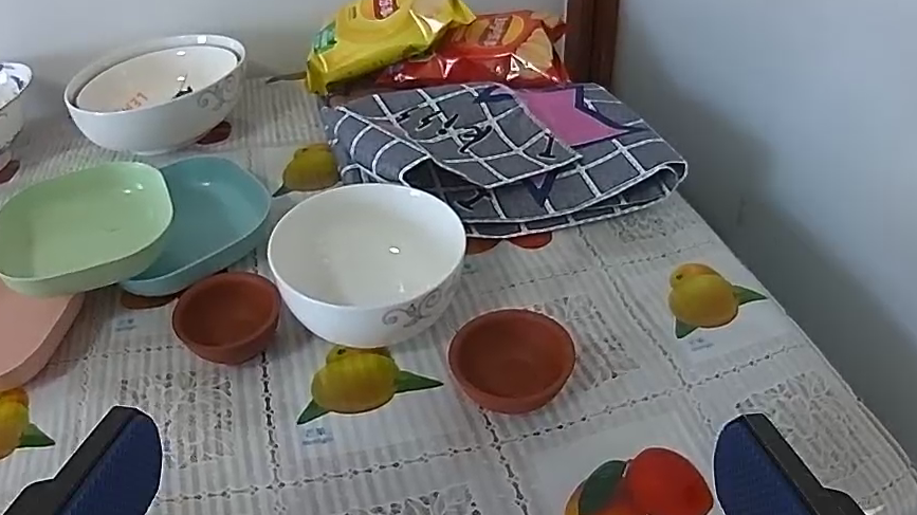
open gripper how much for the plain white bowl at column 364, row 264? 11.7 centimeters
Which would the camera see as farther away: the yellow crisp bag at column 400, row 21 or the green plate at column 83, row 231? the yellow crisp bag
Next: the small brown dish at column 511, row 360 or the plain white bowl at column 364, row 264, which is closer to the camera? the small brown dish
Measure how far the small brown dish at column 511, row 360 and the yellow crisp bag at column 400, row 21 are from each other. 38.8 centimeters
